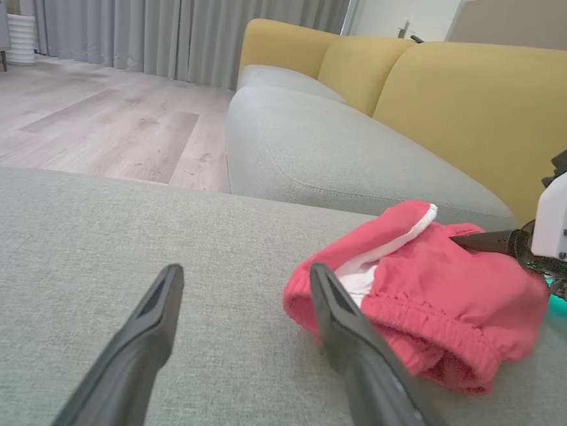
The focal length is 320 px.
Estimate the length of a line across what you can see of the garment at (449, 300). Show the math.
True size ≈ 13.5 cm
Edges: (325, 248), (536, 337)
Size in pixels = √((536 - 325)² + (337 - 248)²) = 229 px
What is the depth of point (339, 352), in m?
0.081
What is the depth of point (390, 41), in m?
1.516
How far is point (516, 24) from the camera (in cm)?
112.7
